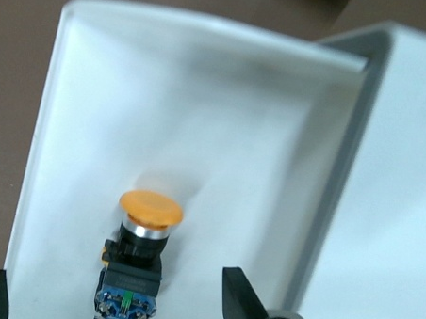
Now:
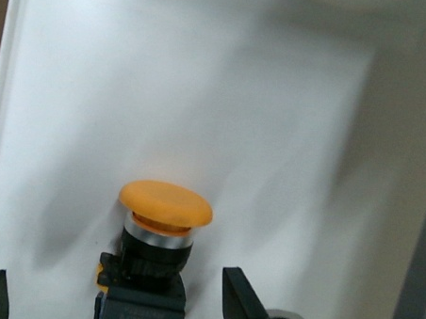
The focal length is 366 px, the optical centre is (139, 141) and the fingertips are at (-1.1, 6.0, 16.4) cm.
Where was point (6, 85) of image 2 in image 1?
[45, 120]
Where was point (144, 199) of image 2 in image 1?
[136, 205]
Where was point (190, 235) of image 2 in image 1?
[167, 230]
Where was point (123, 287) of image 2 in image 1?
[119, 262]
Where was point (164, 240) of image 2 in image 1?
[148, 232]
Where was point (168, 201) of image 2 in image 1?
[153, 207]
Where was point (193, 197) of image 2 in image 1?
[170, 204]
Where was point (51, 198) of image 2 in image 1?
[72, 198]
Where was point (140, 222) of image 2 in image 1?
[133, 220]
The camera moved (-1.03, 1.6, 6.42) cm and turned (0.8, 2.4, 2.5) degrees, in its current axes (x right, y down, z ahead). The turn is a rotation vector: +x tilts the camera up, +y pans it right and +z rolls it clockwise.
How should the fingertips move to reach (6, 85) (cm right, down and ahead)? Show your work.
Match in image 1: (45, 120)
Lens distortion: small
Corrected for the turn = (45, 120) rotated by (-0.8, -2.4, -2.5) degrees = (28, 129)
Disparity in y = 129 - 85 = 44 px
Pixels from centre = 129 - 141 = -12 px
Depth = (focal length × move down - pixels from centre × move ahead) / disparity = (366 × 1.6 - (-12) × 6.42) / 44 = (585.6 - (-77.04)) / 44 = 662.64 / 44 = 15.1 cm
Right of the camera = (x - centre x) × depth / focal length = (6 - 139) × 15.1 / 366 = -5.5 cm
Down from the camera = (y - centre y) × depth / focal length = (85 - 141) × 15.1 / 366 = -2.3 cm
From the fingertips = (right, down, depth) - fingertips = (-5.5, -2.3, 15.1) - (-1.1, 6.0, 16.4) = (-4.4, -8.3, -1.3) cm
Between the fingers? no
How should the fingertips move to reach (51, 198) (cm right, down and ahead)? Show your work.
Match in image 1: (72, 198)
Lens distortion: small
Corrected for the turn = (72, 198) rotated by (-0.8, -2.4, -2.5) degrees = (59, 207)
Disparity in y = 207 - 198 = 9 px, too small to triangulate
Estimated depth ≈ 17.0 cm
Right of the camera = (x - centre x) × depth / focal length = (51 - 139) × 17.0 / 366 = -4.1 cm
Down from the camera = (y - centre y) × depth / focal length = (198 - 141) × 17.0 / 366 = 2.6 cm
From the fingertips = (right, down, depth) - fingertips = (-4.1, 2.6, 17.0) - (-1.1, 6.0, 16.4) = (-3.0, -3.4, 0.6) cm
Between the fingers? no
